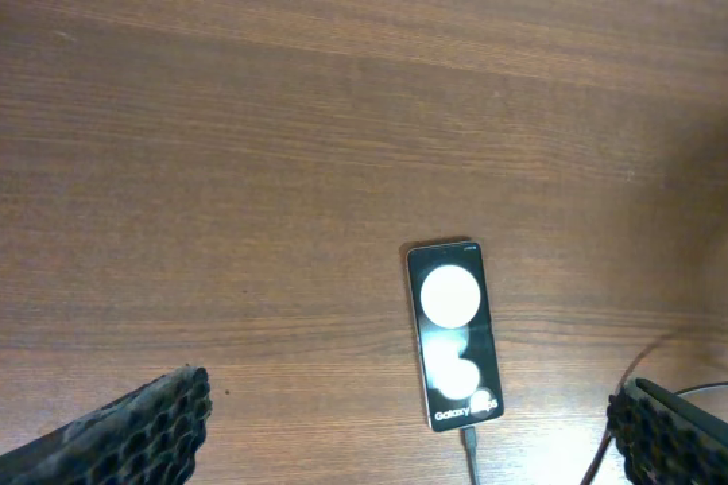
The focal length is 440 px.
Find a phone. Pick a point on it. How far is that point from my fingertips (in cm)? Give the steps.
Where the fingertips would meet: at (415, 398), depth ≈ 9.5 cm
Phone: at (444, 264), depth ≈ 40.2 cm
Ahead = object depth - fingertip depth = 40.2 - 9.5 = 30.7 cm
Right of the fingertips ≈ 2.3 cm
Down from the fingertips ≈ -1.4 cm
Total distance = sqrt(ahead^2 + right^2 + down^2) = sqrt(30.7^2 + 2.3^2 + (-1.4)^2) = 30.8 cm
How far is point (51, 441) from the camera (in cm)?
6.3
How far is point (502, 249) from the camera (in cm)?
42.3
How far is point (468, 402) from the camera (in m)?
0.397
